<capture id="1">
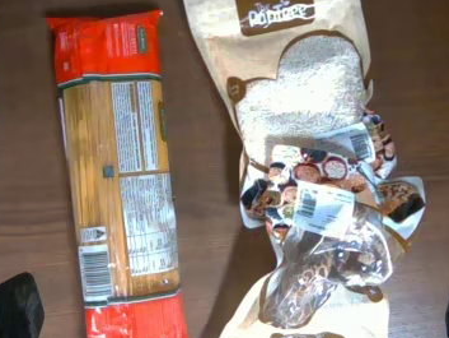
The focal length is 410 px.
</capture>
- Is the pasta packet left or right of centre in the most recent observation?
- Left.
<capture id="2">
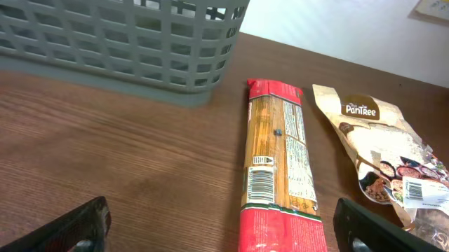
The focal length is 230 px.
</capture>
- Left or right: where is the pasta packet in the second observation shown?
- Right.
